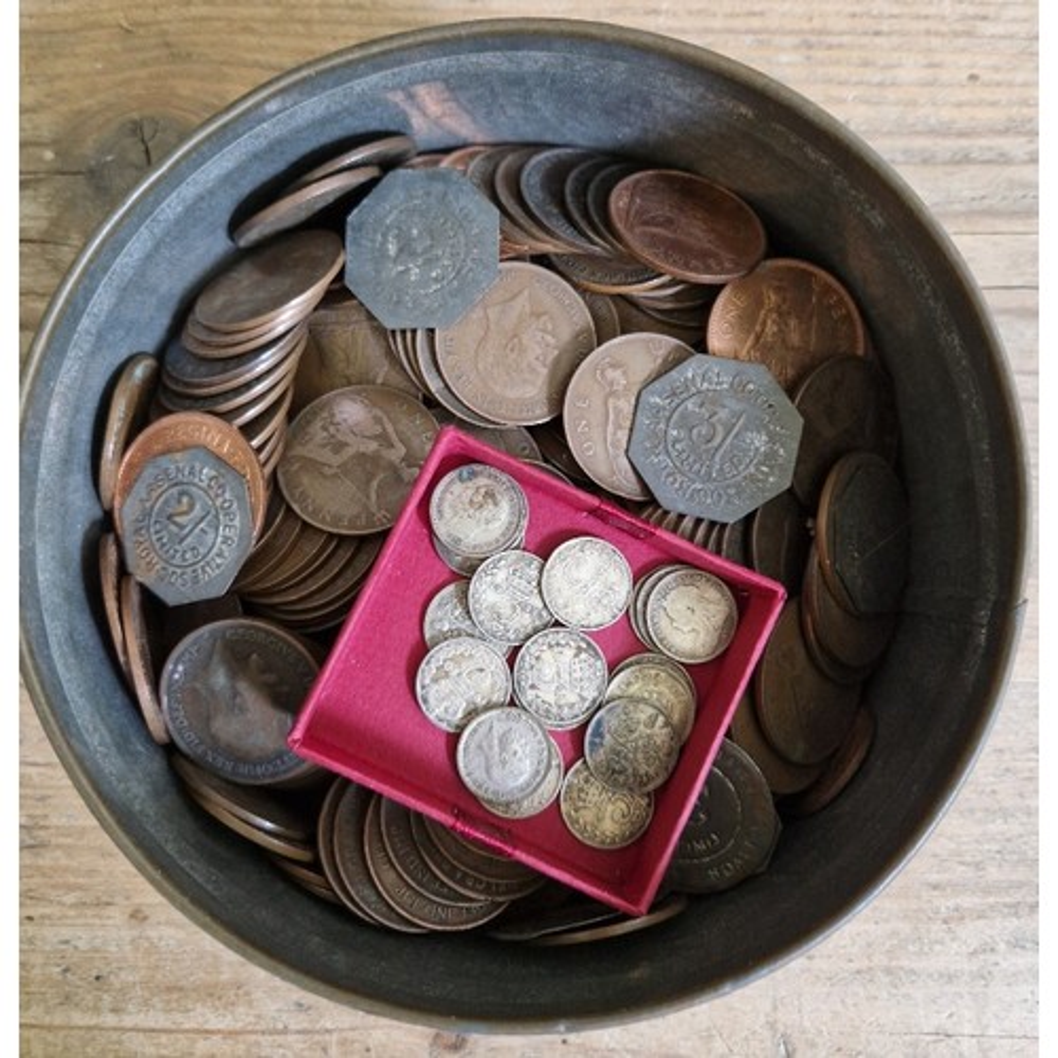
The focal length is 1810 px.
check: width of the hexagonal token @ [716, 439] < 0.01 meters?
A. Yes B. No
B. No
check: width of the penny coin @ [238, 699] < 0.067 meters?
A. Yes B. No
A. Yes
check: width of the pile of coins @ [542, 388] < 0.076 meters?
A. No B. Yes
A. No
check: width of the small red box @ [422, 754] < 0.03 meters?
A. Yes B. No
B. No
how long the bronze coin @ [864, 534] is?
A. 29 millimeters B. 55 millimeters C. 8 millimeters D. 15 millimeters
A. 29 millimeters
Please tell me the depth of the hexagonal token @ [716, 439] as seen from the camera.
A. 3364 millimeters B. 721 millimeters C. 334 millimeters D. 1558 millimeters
C. 334 millimeters
